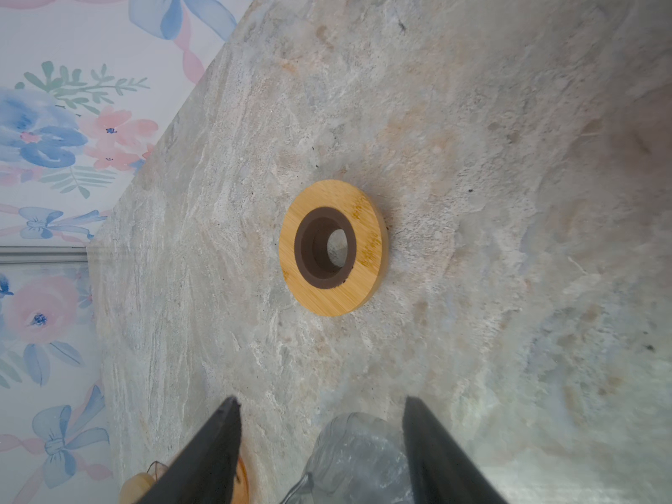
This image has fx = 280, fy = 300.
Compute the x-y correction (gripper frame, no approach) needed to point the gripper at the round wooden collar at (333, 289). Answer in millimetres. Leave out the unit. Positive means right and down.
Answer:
[+11, +35]
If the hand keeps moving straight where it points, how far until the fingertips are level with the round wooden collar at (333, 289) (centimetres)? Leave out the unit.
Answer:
12
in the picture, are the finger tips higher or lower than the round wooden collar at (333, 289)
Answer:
lower
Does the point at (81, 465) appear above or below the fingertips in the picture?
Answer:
below
